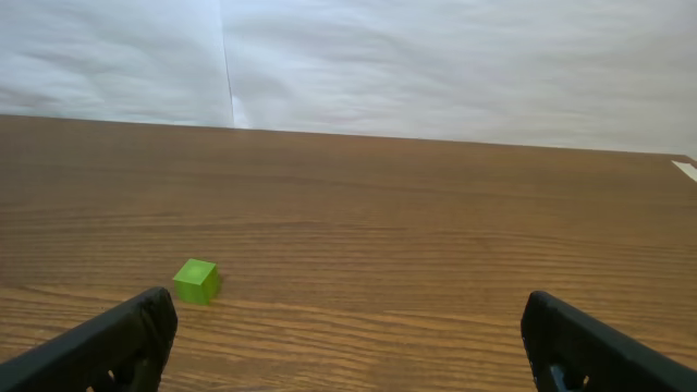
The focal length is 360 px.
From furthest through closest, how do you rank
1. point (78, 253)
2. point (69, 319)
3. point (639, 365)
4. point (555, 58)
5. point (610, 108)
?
point (610, 108)
point (555, 58)
point (78, 253)
point (69, 319)
point (639, 365)

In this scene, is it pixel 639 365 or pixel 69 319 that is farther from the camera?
pixel 69 319

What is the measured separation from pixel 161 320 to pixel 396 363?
0.218 m

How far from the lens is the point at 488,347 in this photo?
0.935ft

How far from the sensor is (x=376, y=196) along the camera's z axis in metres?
0.469

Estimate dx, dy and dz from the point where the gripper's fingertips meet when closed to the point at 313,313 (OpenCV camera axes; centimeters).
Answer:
(-3.1, 6.9, 20.9)

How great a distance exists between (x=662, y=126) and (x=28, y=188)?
95.1 cm

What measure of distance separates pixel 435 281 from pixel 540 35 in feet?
1.387

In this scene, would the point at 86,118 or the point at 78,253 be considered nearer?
the point at 78,253

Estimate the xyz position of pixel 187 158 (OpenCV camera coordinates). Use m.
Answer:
(-0.242, -0.062, 0.534)

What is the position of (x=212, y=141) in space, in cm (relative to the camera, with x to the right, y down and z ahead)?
(-22.5, -9.7, 58.8)

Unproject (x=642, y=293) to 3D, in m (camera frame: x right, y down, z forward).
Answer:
(0.285, 0.091, 0.343)

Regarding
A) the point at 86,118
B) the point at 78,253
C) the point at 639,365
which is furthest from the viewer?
the point at 86,118

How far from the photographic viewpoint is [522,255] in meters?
0.383

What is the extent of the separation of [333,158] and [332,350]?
1.086 feet

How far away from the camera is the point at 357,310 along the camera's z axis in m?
0.311

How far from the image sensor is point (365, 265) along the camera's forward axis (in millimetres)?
360

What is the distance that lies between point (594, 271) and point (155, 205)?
49.8cm

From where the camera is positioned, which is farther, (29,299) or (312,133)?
(312,133)

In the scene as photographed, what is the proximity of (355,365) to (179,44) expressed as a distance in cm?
55.3

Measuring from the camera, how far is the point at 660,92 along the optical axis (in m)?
0.560

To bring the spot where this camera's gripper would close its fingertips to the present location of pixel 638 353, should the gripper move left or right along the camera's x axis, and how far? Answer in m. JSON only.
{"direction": "right", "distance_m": 0.052}

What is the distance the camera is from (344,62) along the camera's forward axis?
22.28 inches

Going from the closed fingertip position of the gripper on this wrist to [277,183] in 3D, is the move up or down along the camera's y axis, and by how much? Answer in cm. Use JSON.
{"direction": "up", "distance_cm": 5.1}

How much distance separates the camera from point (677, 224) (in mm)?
443

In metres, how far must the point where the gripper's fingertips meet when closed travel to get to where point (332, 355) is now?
0.199

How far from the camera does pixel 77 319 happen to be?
289 mm
